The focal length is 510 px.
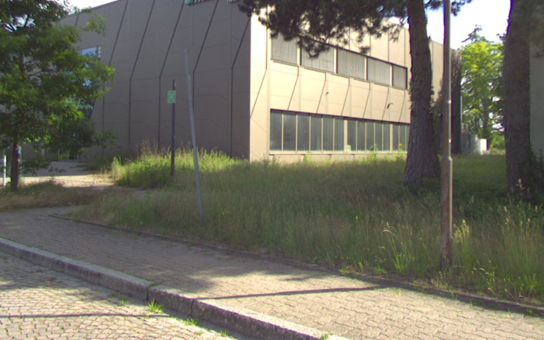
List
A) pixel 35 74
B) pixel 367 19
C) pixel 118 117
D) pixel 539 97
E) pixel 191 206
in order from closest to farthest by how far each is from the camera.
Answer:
pixel 191 206 < pixel 367 19 < pixel 35 74 < pixel 539 97 < pixel 118 117

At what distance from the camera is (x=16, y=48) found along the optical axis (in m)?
11.8

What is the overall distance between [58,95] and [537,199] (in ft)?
41.1

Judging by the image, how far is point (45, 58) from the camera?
488 inches

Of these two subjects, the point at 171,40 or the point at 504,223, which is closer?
the point at 504,223

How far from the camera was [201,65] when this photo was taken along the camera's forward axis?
2582 cm

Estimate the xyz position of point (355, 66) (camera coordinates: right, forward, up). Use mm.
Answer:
(5232, 32091, 6380)

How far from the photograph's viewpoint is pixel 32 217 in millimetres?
9878

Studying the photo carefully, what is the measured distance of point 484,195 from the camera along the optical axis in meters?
12.4

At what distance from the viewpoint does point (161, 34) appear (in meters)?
27.7

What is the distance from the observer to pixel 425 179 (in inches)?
556

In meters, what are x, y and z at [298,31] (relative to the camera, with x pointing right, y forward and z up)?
(0.59, 11.30, 3.02)

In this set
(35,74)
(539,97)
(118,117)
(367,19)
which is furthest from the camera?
(118,117)

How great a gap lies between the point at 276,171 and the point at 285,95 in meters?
6.66

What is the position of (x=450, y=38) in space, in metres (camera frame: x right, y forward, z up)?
(1.86, 5.39, 1.35)

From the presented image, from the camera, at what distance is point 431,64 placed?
535 inches

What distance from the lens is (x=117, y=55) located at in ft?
99.7

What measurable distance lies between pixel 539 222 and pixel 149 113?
23.7 m

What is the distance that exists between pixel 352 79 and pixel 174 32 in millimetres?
11254

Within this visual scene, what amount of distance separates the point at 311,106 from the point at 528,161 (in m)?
15.5

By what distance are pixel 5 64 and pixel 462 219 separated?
1054 centimetres

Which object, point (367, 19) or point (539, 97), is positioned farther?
point (539, 97)
